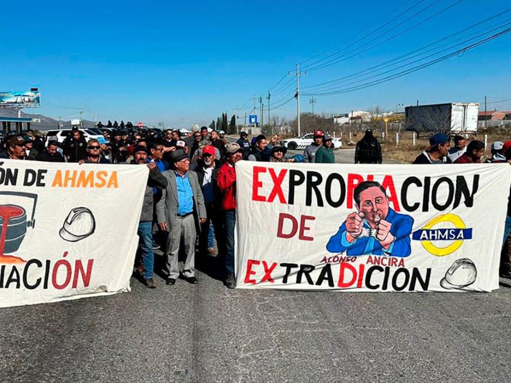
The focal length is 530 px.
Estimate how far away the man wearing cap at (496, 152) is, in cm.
709.0
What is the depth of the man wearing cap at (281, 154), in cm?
750.0
